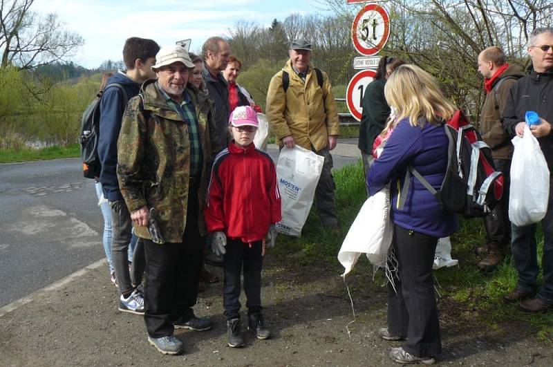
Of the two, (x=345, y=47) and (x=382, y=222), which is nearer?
(x=382, y=222)

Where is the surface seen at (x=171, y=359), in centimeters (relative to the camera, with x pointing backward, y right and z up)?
(-355, -70, -118)

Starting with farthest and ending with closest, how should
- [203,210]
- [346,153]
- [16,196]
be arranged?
[346,153] → [16,196] → [203,210]

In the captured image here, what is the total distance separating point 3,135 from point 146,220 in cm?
1953

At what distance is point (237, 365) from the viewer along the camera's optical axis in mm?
3443

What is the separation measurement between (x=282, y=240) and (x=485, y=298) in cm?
230

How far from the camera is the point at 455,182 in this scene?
10.0 feet

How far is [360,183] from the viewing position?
7.48 meters

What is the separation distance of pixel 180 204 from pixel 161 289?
0.61 meters

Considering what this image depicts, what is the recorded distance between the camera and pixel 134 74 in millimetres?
4066

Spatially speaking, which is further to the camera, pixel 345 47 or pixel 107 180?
pixel 345 47

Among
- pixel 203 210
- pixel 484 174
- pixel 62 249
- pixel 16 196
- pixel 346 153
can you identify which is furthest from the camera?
pixel 346 153

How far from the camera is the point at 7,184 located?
35.6ft

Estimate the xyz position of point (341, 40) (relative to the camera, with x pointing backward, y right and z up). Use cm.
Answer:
(-986, 121, 267)

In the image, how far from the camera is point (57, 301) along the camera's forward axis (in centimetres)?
452

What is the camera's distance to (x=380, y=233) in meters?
3.39

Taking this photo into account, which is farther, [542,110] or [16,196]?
[16,196]

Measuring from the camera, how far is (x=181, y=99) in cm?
363

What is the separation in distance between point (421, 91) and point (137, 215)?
6.39 ft

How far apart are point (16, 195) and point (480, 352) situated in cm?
862

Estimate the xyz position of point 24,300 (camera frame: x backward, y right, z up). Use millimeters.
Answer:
(-4535, -2164, -1009)

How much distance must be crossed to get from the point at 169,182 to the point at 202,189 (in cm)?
33

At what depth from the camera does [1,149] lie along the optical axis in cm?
1892
